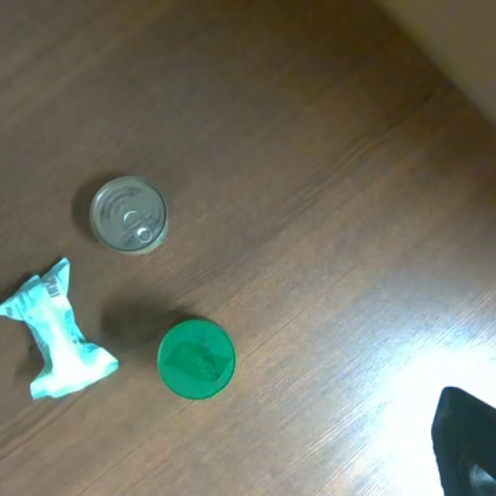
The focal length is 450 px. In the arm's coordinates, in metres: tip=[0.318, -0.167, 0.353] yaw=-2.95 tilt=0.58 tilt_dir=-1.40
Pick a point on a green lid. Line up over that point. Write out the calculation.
Green lid: at (194, 356)
Going straight down, the gripper lands at: (204, 340)
Offset right in the image: about -0.008 m
Offset up in the image: about -0.013 m
Image right, in the arm's axes = (cos(yaw), sin(yaw)) = (cos(-2.95), sin(-2.95)) = (-0.982, -0.190)
Image up, in the arm's axes = (-sin(yaw), cos(yaw)) = (0.190, -0.982)
Move = offset right * image right + offset up * image up = -0.008 * (-0.982, -0.190) + (-0.013) * (0.190, -0.982) = (0.005, 0.014) m
Target = tip + move = (0.318, -0.167) + (0.005, 0.014) = (0.323, -0.153) m
Length of the move = sqrt(0.005^2 + 0.014^2) = 0.015 m
Lined up to begin with (within 0.02 m)? 0.015 < 0.02, so yes
